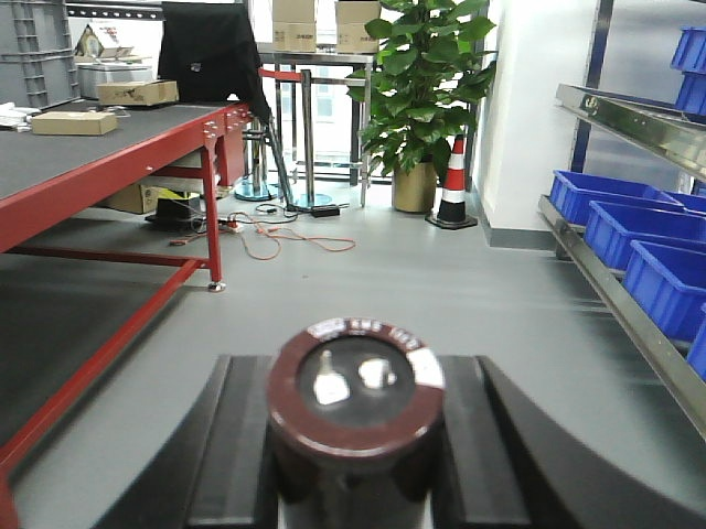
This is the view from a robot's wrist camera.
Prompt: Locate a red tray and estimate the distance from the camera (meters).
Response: This image doesn't seem to have a red tray in it.

